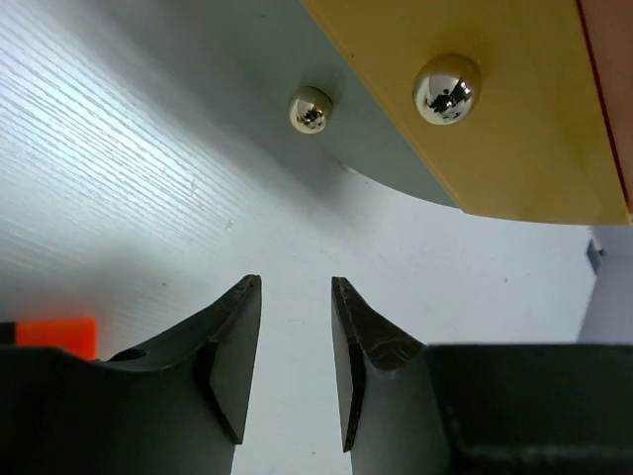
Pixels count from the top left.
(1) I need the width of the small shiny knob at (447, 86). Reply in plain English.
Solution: Measured across, the small shiny knob at (447, 86) comes to 0.8 in.
